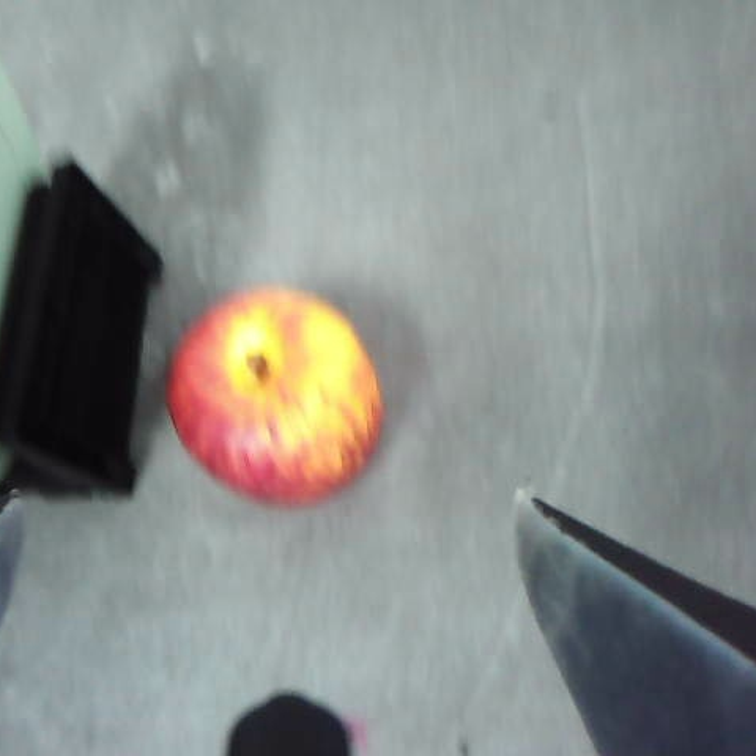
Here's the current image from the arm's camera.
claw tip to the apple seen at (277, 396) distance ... 9.8 cm
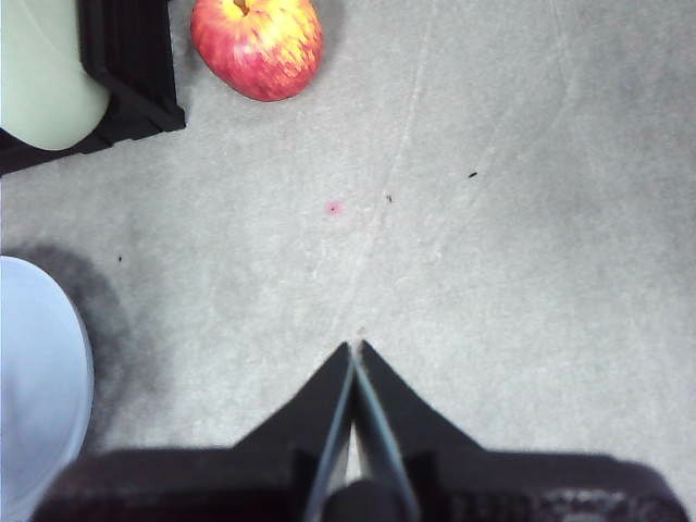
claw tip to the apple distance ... 21.2 cm
